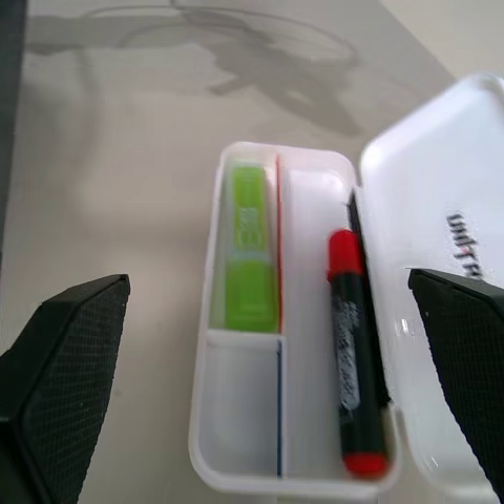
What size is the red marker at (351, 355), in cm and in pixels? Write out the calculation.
Physical size ~ 12.4 cm
Edge pixels: (337, 231), (366, 477)
Size in pixels = sqrt((366 - 337)**2 + (477 - 231)**2) = 248 px
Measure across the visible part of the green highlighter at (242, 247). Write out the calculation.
Physical size ~ 2.4 cm
Edge pixels: (227, 247), (270, 247)
Size in pixels = 270 - 227 = 43 px
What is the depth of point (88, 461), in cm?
7.3
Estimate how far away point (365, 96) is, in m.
0.355
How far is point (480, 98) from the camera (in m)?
0.216
